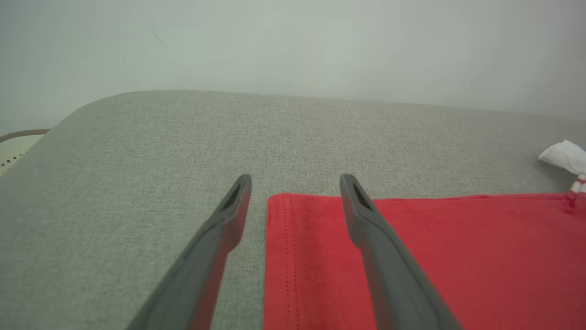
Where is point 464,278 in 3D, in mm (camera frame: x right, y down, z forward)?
(108, 74, 134)

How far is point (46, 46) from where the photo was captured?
360 mm

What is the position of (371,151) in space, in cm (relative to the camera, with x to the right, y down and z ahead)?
(7.8, -0.8, 21.6)

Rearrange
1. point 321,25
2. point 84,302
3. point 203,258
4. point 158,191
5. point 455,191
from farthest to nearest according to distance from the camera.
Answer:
1. point 321,25
2. point 455,191
3. point 158,191
4. point 84,302
5. point 203,258

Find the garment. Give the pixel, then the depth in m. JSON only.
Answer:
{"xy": [435, 252], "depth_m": 0.145}

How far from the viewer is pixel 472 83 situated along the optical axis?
45.4 centimetres

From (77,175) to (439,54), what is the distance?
55.3 centimetres

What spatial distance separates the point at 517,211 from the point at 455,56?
36.5cm

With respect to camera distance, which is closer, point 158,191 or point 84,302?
point 84,302

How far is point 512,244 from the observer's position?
0.497 ft

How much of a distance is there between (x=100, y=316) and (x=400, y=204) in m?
0.199

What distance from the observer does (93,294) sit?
11.7cm

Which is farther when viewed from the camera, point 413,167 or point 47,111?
point 47,111

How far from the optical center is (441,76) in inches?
17.37

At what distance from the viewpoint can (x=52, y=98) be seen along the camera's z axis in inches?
16.66

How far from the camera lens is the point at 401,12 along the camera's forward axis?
361 millimetres

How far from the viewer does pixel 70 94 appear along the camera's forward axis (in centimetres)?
42.1

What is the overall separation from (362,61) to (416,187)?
31.0 cm
